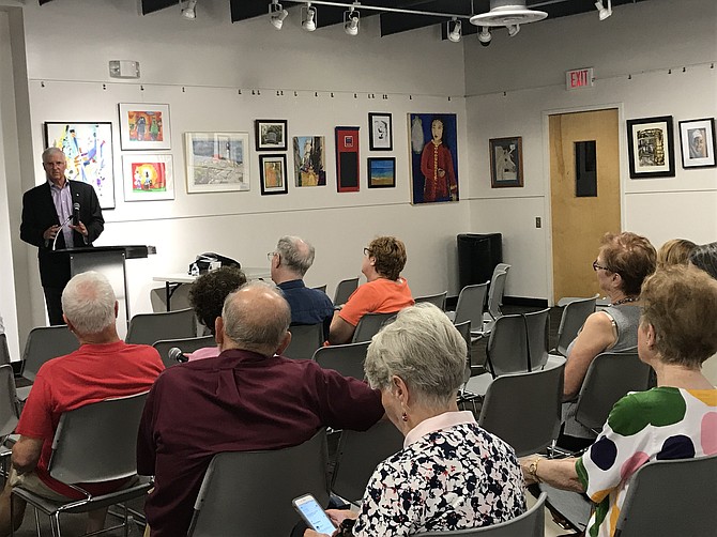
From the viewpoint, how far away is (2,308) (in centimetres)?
823

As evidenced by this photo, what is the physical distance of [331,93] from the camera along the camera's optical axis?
10500mm

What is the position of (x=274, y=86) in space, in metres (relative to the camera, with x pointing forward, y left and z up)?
(9.96, 0.93, 2.01)

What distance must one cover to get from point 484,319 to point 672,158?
11.5 ft

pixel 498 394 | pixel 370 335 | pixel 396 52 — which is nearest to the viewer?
pixel 498 394

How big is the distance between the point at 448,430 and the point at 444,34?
1022cm

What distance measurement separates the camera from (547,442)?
12.8 ft

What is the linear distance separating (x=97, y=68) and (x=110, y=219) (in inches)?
56.4

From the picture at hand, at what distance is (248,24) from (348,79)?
1489mm

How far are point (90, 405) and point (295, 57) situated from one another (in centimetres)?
747

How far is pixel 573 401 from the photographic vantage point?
4027 mm

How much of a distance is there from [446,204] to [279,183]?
2.77 m

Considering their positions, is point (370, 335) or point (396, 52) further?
point (396, 52)

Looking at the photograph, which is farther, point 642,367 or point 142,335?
point 142,335

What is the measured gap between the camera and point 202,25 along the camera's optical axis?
368 inches

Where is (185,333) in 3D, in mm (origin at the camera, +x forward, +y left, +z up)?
(5719, 1096, -410)

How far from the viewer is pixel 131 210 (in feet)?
29.1

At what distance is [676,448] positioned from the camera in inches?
92.6

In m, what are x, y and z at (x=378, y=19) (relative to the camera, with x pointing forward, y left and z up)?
(10.97, -0.24, 3.03)

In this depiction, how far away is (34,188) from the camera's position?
7570 mm

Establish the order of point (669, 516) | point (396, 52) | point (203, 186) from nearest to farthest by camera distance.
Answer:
point (669, 516) → point (203, 186) → point (396, 52)

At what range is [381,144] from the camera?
1109 cm
